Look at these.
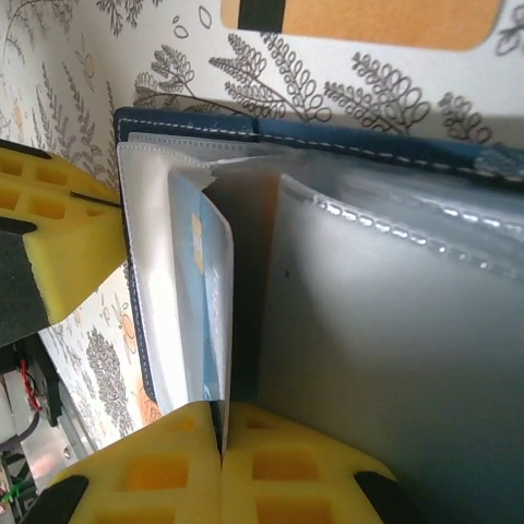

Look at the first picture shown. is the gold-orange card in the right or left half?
right
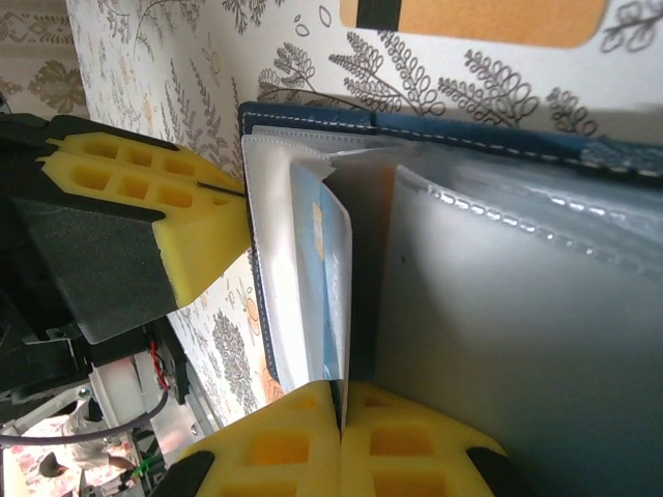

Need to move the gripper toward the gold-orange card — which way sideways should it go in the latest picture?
right
